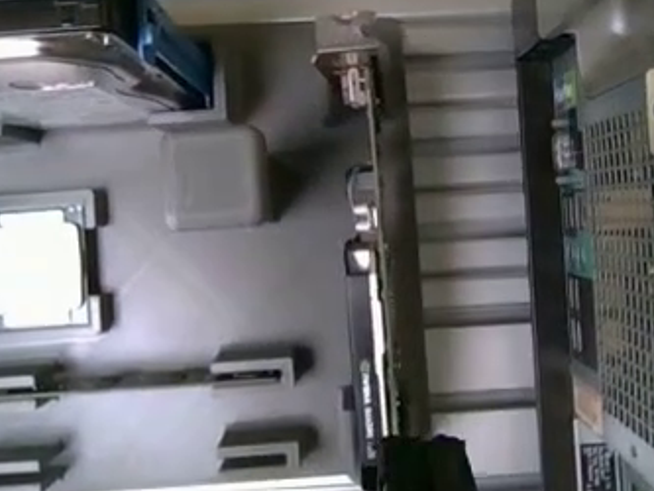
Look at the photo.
Point column 497, row 370 is how far from the camera? Answer: 36.5 cm.
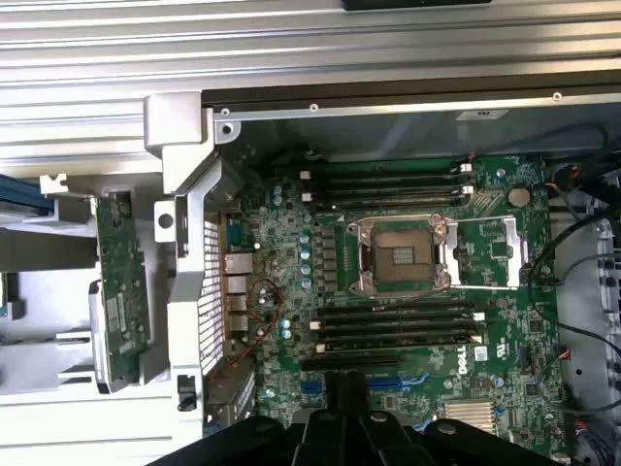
Point column 349, row 183 is how far from the camera? Answer: 36.0 cm.
